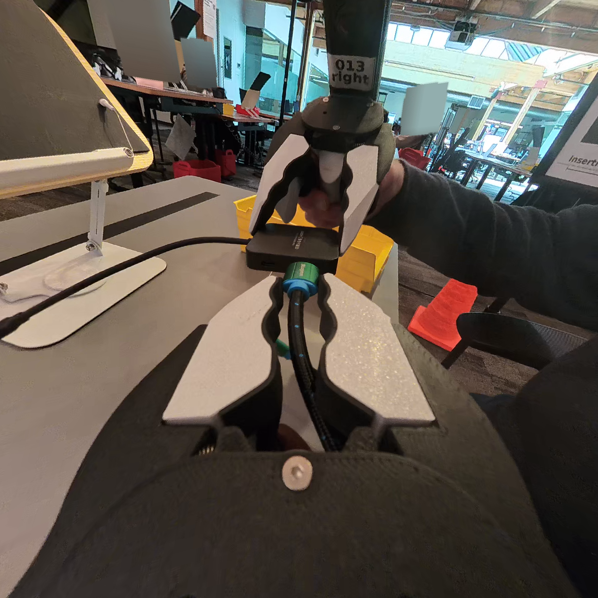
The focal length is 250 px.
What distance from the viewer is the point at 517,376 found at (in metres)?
1.380

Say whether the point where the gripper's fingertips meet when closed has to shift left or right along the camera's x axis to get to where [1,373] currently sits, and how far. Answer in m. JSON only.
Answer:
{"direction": "left", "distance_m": 0.307}

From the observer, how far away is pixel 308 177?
0.238 meters

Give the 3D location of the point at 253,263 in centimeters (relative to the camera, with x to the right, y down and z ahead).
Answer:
(-2.9, -2.3, 16.2)

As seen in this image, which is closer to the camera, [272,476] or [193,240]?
[272,476]

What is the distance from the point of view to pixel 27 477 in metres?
0.200

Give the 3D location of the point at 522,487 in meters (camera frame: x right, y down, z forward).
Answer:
(0.045, 0.038, 0.050)

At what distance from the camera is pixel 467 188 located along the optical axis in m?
0.299

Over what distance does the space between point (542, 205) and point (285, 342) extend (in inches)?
28.54

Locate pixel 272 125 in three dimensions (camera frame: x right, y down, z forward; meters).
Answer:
(-0.472, -3.109, 4.500)

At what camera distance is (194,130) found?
3.087m

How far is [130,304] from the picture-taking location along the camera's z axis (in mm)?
365

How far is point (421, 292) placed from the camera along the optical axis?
6.282 ft

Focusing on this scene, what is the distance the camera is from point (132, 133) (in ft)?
1.242

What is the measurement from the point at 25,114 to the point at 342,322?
1.352 feet

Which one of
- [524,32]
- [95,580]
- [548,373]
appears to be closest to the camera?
[95,580]

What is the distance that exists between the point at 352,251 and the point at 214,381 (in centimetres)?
37.5

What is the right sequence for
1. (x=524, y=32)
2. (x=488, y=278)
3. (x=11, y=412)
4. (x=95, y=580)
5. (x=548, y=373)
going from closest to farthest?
(x=95, y=580)
(x=11, y=412)
(x=548, y=373)
(x=488, y=278)
(x=524, y=32)

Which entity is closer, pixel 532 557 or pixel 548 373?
pixel 532 557

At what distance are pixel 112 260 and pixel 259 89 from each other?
3768 mm

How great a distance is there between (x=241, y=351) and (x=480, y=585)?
0.068 meters

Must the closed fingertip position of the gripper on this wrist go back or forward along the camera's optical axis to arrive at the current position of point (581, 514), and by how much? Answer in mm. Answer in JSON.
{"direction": "forward", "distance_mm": 32}

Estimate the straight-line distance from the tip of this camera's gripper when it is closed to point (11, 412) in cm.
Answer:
30.5

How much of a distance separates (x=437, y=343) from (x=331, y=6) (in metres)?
1.553

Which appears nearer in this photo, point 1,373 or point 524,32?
point 1,373

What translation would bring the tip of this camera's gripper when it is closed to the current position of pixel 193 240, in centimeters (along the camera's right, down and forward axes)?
(-11.9, -5.5, 14.0)

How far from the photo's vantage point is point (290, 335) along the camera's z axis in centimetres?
10.3
